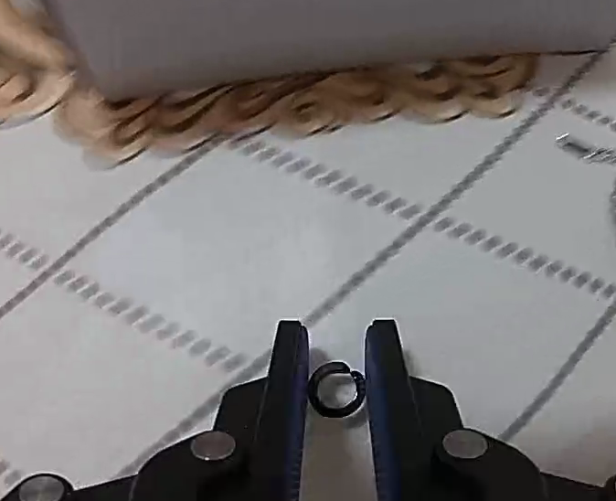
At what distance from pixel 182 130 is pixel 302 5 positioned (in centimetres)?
5.3

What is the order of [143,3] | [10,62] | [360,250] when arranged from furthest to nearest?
[10,62] → [360,250] → [143,3]

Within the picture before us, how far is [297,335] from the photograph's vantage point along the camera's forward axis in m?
0.12

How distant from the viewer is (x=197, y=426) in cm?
13.7

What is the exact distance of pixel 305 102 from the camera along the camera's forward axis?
0.549ft

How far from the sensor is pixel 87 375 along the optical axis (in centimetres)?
14.1

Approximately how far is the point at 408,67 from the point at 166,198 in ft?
0.28

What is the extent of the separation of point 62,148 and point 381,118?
10.0 centimetres

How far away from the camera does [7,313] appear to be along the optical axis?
0.477 ft

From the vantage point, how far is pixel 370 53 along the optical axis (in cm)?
16.4

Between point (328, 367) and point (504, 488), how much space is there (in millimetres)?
72

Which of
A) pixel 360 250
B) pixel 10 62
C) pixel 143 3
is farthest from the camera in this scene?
pixel 10 62

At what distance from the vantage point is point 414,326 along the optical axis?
0.478ft

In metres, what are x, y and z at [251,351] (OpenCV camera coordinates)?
(-0.015, 0.026, 0.144)

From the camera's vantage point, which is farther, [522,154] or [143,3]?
[522,154]

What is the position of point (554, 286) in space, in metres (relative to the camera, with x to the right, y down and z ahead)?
(0.070, 0.011, 0.149)

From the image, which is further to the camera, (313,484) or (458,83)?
(458,83)

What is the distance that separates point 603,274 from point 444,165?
0.06m

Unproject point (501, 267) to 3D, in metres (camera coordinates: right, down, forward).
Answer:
(0.054, 0.005, 0.151)

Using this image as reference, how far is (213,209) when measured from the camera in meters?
0.16

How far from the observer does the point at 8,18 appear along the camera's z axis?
0.18 meters

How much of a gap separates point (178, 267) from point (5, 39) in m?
0.12
